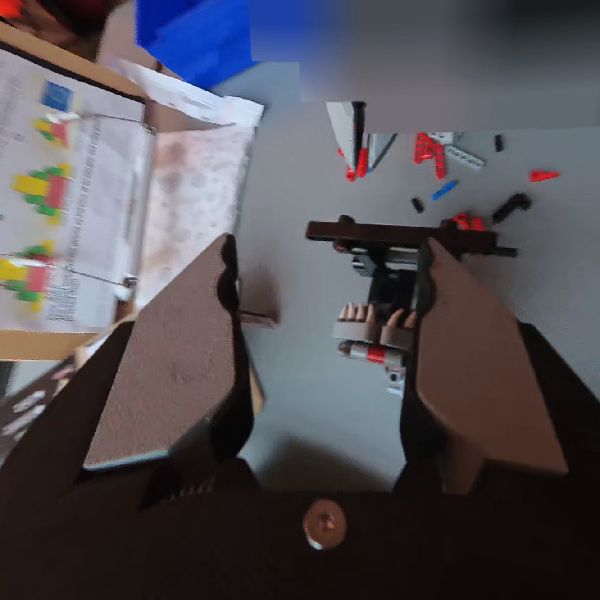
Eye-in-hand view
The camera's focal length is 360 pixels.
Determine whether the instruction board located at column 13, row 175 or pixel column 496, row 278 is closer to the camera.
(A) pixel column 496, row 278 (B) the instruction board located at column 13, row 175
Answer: A
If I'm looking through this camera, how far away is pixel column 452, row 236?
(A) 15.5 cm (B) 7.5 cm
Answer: A
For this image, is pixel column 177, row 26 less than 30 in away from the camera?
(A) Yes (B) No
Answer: A
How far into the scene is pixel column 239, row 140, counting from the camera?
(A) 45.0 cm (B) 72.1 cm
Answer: A
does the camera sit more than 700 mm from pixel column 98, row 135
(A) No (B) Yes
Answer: A
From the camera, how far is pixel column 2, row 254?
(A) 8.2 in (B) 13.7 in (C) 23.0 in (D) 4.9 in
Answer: B
